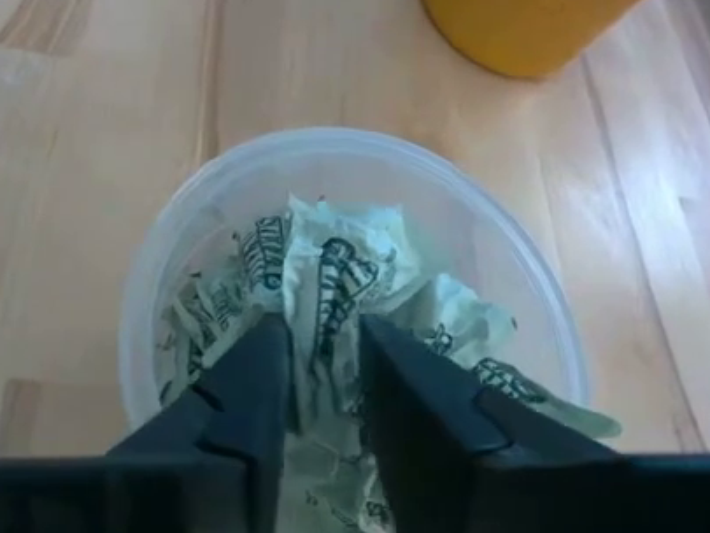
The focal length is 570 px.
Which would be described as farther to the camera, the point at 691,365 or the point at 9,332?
the point at 691,365

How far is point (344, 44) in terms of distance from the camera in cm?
27.4

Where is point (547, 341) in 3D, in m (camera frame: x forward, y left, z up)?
(0.149, -0.047, -0.018)

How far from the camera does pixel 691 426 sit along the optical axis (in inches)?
10.44

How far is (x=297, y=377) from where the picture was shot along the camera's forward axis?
4.27 inches

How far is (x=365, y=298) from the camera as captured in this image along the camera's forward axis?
11.6cm

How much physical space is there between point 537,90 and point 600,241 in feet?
0.291

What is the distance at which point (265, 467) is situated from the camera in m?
0.068

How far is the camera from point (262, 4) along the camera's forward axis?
26.4cm

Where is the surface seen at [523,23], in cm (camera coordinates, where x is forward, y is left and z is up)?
(27.8, -7.9, 11.5)

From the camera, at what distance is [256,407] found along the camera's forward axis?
0.227ft

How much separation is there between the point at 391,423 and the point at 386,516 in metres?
0.031

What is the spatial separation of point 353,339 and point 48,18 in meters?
0.198

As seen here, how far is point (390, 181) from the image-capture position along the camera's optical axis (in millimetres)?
147

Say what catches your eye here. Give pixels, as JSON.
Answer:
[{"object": "clear plastic cup", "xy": [176, 251]}]

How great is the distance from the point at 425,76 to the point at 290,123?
3.27 inches

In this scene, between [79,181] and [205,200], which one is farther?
[79,181]

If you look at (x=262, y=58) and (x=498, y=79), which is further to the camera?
(x=498, y=79)
